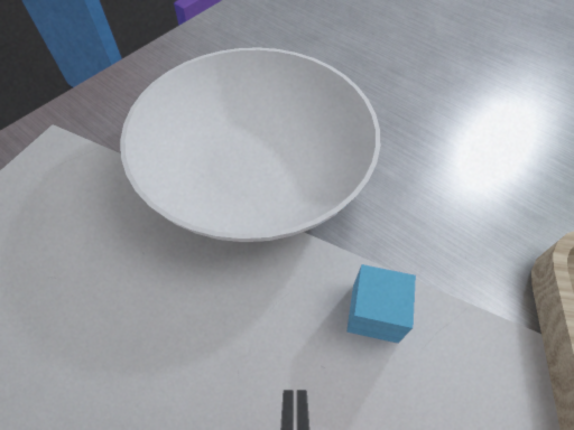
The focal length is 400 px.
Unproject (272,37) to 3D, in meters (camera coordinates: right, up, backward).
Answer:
(-0.014, 0.178, -0.399)

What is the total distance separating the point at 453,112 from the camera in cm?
34.5

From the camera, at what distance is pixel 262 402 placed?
0.715 ft

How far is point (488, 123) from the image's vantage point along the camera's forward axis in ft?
1.109

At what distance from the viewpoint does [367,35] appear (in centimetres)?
40.3

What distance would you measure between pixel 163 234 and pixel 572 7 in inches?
19.39

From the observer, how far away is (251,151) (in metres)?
0.309

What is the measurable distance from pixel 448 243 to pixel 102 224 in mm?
241

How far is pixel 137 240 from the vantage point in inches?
10.66

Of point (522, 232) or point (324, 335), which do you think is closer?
point (324, 335)

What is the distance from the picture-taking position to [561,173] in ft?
1.018

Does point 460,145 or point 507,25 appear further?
point 507,25

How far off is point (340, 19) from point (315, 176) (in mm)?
216

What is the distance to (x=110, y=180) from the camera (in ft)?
0.975

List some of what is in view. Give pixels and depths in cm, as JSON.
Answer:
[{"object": "bowl", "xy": [250, 143], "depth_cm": 31.4}, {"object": "cube", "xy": [382, 304], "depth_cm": 21.7}]

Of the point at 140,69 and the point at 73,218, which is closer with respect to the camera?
the point at 73,218

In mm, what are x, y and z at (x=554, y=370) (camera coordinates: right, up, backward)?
(150, -87, -224)

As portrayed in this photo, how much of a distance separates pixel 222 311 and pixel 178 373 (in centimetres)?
4.2
